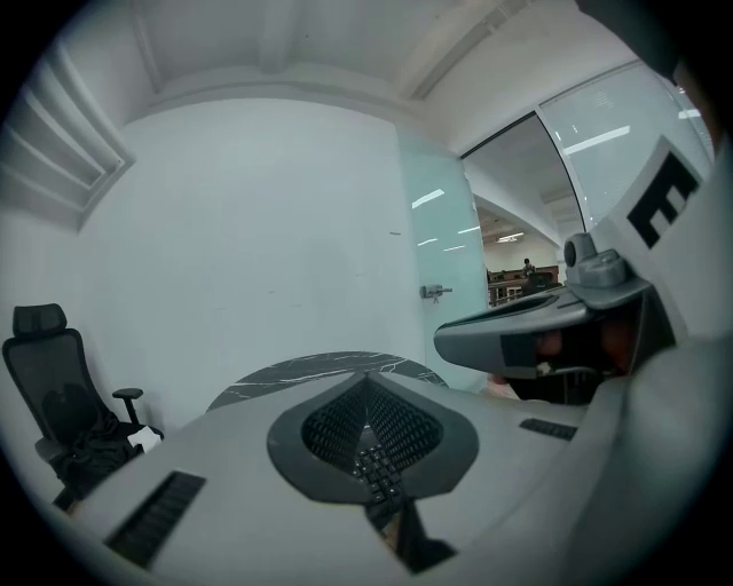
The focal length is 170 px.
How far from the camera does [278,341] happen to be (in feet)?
2.71

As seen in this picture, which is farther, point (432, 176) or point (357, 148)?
point (432, 176)

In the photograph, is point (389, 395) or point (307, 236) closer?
point (389, 395)

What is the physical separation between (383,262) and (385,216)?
12.30 inches

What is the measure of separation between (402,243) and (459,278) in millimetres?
579

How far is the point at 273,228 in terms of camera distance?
32.72 inches

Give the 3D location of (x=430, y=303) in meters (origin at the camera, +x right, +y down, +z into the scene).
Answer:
(0.451, 0.095, 1.150)

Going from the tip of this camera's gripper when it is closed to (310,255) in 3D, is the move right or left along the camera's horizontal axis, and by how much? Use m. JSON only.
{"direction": "left", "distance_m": 0.299}

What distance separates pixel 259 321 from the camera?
796 mm

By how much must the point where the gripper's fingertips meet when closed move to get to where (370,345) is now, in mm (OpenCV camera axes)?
(26, 274, 889)

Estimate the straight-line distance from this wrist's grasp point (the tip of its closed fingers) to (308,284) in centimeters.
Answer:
84.9

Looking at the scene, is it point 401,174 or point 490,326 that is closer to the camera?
point 490,326

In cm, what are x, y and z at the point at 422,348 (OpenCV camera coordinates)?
(38.7, 39.5, 110.4)

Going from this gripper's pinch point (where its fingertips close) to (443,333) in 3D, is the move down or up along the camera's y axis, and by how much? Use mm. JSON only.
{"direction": "up", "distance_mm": 24}

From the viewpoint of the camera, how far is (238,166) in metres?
0.74

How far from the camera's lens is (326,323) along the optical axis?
0.92 meters

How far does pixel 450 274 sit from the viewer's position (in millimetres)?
1251

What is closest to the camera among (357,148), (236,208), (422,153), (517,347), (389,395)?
(517,347)

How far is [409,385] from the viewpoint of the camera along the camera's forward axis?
86 mm

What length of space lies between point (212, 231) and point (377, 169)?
1098 mm

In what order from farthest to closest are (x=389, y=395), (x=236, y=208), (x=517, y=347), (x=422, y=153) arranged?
(x=422, y=153)
(x=236, y=208)
(x=389, y=395)
(x=517, y=347)

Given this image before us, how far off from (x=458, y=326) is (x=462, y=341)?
11mm

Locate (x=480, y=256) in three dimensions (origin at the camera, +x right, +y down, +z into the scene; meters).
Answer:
(1.073, -0.309, 1.419)

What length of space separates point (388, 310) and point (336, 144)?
1.17 m

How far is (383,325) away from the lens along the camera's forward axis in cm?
103.5

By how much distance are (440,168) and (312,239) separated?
1.33 metres

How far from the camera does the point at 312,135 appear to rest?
0.90 metres
